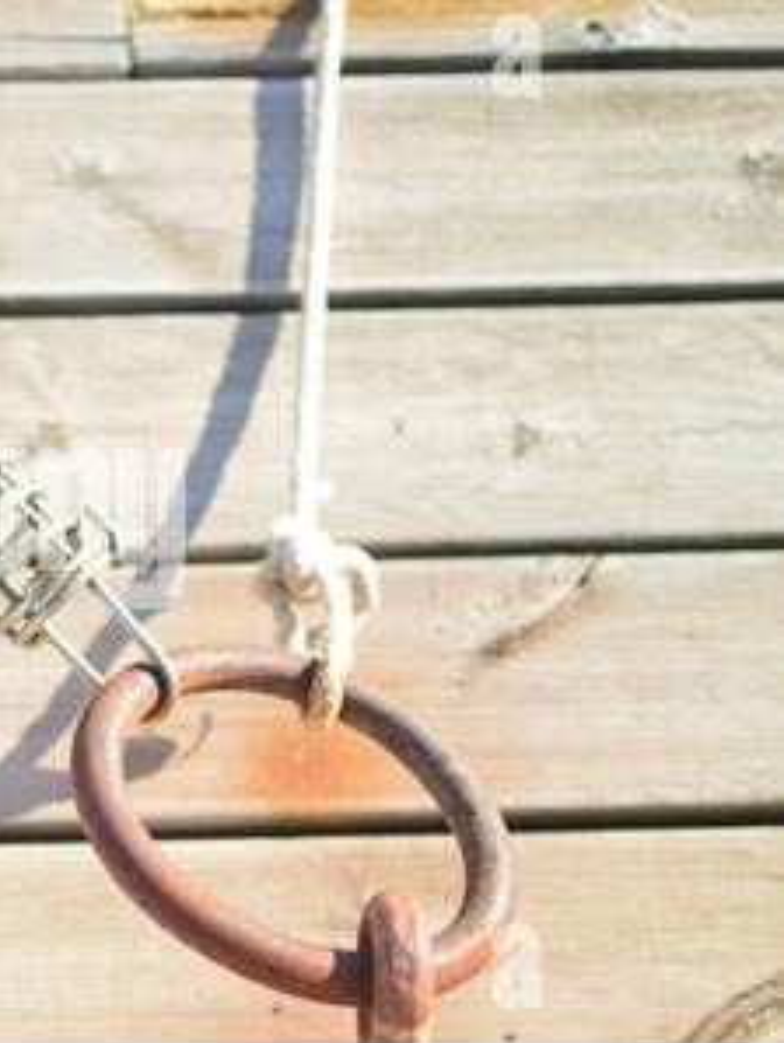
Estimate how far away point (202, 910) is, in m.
1.37
